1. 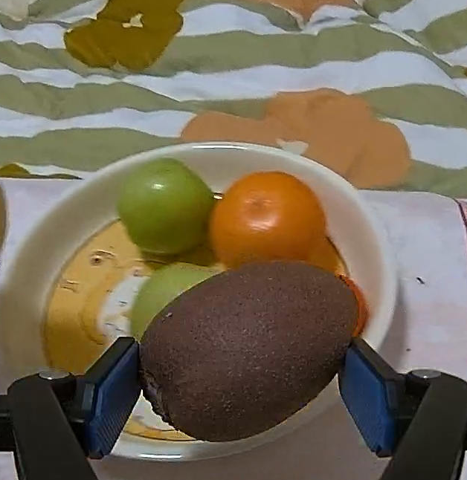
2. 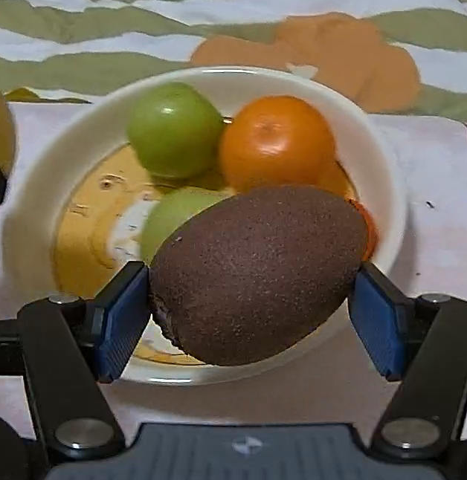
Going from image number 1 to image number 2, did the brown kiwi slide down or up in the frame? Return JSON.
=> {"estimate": "up"}
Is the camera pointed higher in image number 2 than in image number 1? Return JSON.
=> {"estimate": "no"}
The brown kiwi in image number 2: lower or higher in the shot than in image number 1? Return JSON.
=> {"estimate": "higher"}
